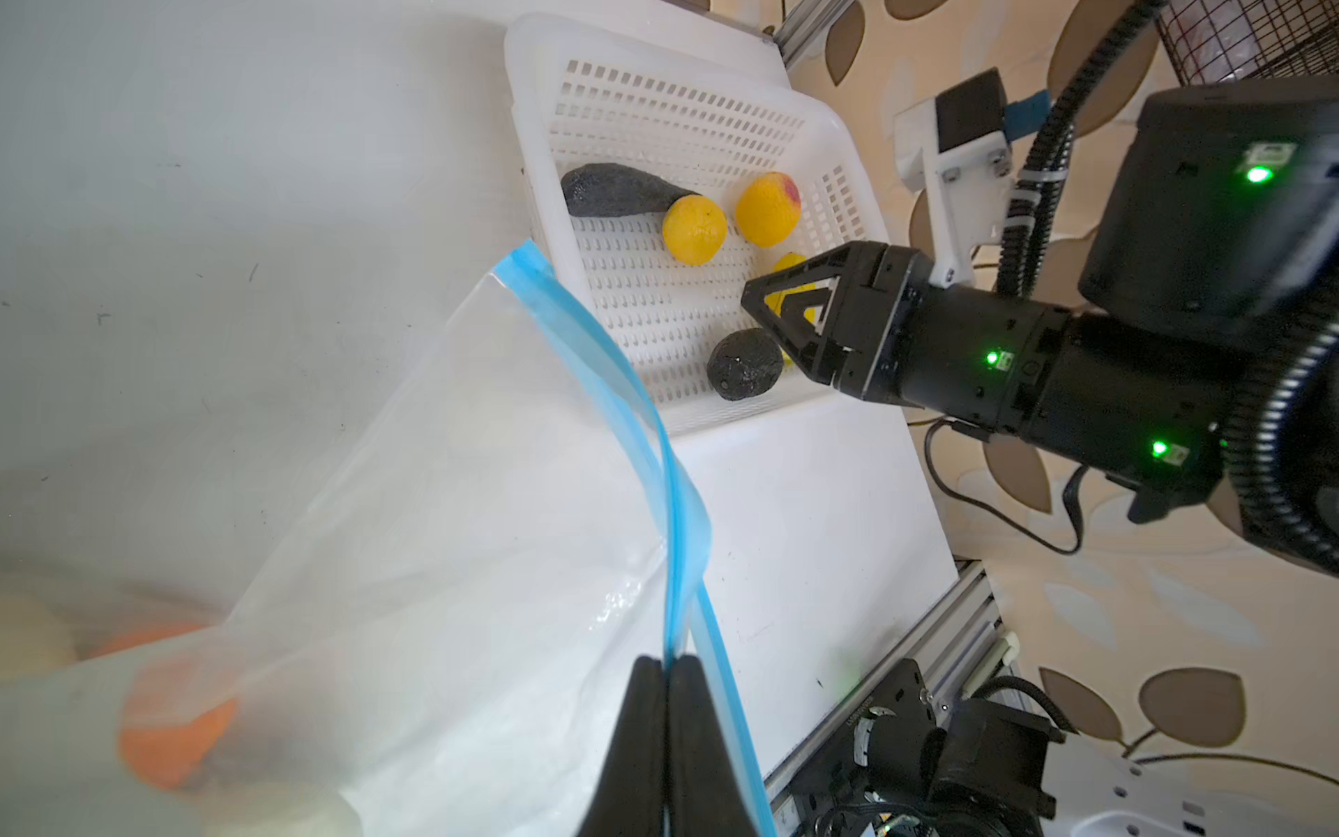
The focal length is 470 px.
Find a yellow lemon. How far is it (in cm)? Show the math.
Pixel: (769, 201)
Endpoints: (744, 192), (795, 226)
Size in pixels = √((795 - 744)² + (226 - 192)²) = 61 px
Physical size ≈ 5.9 cm
Distance from the camera = focal length × physical size / size in pixels = 470 × 5.9 / 61 = 45.5 cm
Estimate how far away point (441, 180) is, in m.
0.332
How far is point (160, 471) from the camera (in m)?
0.222
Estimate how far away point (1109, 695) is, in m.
0.541
